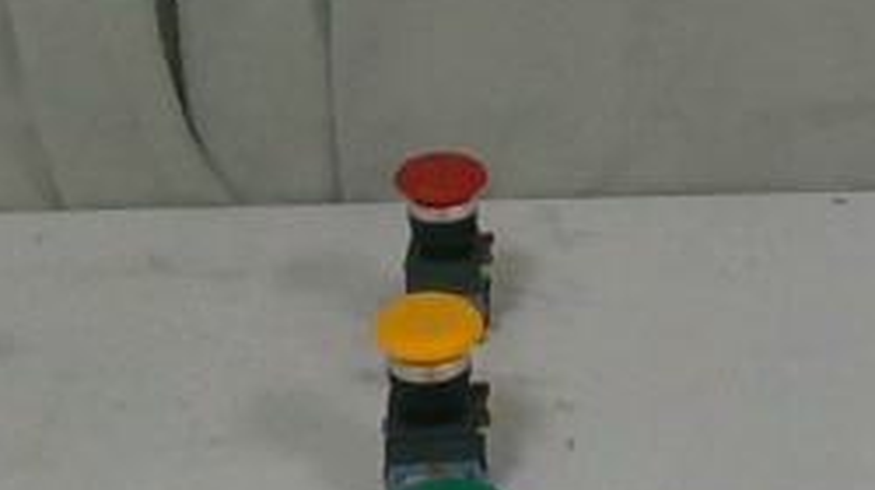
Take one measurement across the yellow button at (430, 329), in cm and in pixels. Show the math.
Physical size ≈ 3.7 cm
Endpoints: (376, 329), (484, 329)
Size in the image = 484 - 376 = 108 px
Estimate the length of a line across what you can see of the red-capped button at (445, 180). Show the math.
Physical size ≈ 3.6 cm
Endpoints: (397, 180), (484, 180)
Size in the image = 484 - 397 = 87 px
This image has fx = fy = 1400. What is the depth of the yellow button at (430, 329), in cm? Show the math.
Distance = focal length * physical size / size in the image = 1400 * 3.7 / 108 = 48.0 cm
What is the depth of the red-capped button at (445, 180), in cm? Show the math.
Distance = focal length * physical size / size in the image = 1400 * 3.6 / 87 = 57.9 cm
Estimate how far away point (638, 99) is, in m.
0.671
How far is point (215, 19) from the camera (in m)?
0.638
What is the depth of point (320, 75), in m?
0.661
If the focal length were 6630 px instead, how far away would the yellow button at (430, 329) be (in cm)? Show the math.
Distance = focal length * physical size / size in the image = 6630 * 3.7 / 108 = 227.1 cm
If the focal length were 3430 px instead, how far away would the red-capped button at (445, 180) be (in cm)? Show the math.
Distance = focal length * physical size / size in the image = 3430 * 3.6 / 87 = 141.9 cm
